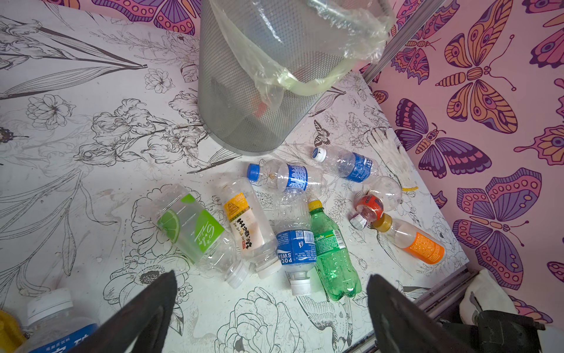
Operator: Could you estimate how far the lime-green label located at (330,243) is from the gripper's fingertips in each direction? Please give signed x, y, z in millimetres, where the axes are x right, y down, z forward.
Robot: (100, 64, 249)
